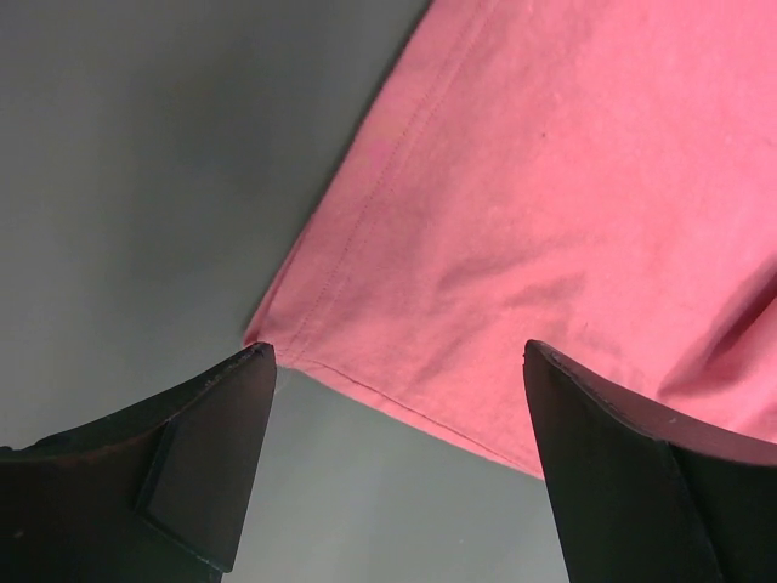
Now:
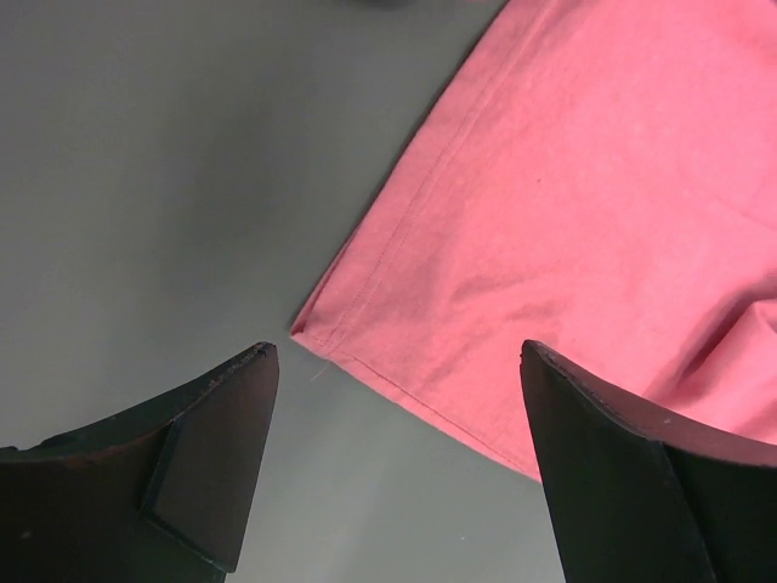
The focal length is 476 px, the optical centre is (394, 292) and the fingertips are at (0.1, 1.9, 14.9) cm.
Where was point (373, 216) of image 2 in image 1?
[334, 196]
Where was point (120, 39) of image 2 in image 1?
out of view
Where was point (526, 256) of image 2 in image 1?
[528, 230]
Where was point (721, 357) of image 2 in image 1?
[762, 333]
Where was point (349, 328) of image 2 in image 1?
[314, 332]
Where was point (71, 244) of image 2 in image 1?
out of view
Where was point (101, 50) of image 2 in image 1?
out of view
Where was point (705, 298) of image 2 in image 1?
[744, 264]
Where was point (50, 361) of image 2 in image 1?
out of view
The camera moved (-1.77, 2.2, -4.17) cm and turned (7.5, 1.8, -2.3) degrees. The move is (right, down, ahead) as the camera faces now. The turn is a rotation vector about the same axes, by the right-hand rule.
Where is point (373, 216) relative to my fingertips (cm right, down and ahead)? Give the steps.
Match in image 1: (334, 196)
Lens distortion: small
Without the rotation = (334, 196) rotated by (-7.5, -1.8, 2.3) degrees = (323, 257)
Shift in x = 323 − 373 = -50 px
Pixels from centre = 323 − 394 = -71 px
Depth = (focal length × move right − pixels from centre × move ahead) ÷ shift = (476 × (-1.77) − (-71) × (-4.17)) ÷ (-50) = (-842.52 − 296.07) ÷ (-50) = -1138.59 ÷ (-50) = 22.8 cm
Right of the camera = (x − centre x) × depth ÷ focal length = (373 − 394) × 22.8 ÷ 476 = -1.0 cm
Down from the camera = (y − centre y) × depth ÷ focal length = (216 − 292) × 22.8 ÷ 476 = -3.6 cm
From the fingertips = (right, down, depth) − fingertips = (-1.0, -3.6, 22.8) − (0.1, 1.9, 14.9) = (-1.1, -5.5, 7.9) cm
Between the fingers? no
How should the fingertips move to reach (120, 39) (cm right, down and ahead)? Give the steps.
Match in image 1: out of view, so can't triangulate
Estimated depth ≈ 18.9 cm
Right of the camera ≈ -11.0 cm
Down from the camera ≈ -10.2 cm
From the fingertips = (right, down, depth) − fingertips = (-11.0, -10.2, 18.9) − (0.1, 1.9, 14.9) = (-11.1, -12.1, 4.0) cm
Between the fingers? no
